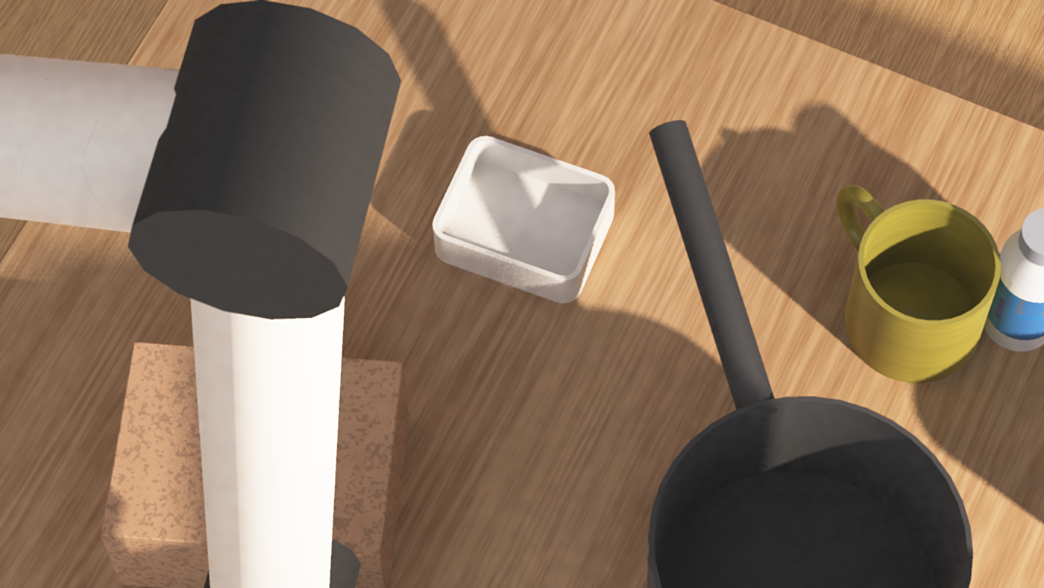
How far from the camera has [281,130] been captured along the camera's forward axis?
82.4cm

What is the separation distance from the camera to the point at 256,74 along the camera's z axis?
0.832 m

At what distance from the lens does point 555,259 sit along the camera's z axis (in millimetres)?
1563

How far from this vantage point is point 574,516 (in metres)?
1.493

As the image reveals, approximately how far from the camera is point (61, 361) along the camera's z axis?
153.9cm

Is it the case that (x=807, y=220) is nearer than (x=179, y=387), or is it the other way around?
(x=179, y=387)

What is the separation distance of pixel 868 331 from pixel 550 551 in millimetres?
220

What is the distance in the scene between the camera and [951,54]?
7.755 ft

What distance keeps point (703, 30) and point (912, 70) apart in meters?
0.757

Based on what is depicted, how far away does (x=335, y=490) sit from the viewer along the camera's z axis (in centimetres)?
142.0

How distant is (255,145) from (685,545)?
0.707 meters

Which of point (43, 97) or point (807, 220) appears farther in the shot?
point (807, 220)

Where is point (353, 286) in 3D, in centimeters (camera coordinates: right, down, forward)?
(-10.0, -0.4, 156.0)

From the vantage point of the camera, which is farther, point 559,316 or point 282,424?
point 559,316

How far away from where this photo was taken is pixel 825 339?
1542mm

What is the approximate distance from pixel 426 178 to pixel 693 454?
0.905 ft

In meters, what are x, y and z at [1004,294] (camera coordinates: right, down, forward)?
(0.272, 0.000, 1.492)
